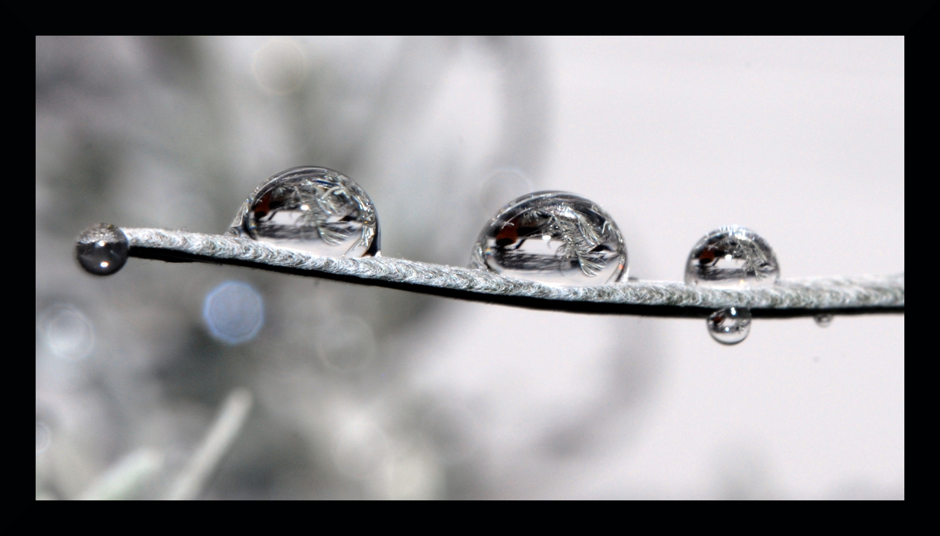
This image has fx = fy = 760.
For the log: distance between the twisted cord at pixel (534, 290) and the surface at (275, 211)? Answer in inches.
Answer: That's roughly 0.3 inches.
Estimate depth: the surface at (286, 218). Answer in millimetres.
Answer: Somewhere near 22 millimetres.
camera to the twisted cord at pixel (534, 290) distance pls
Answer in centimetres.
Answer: Around 1.9 centimetres.
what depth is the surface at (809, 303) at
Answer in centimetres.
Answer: The depth is 2.2 centimetres.
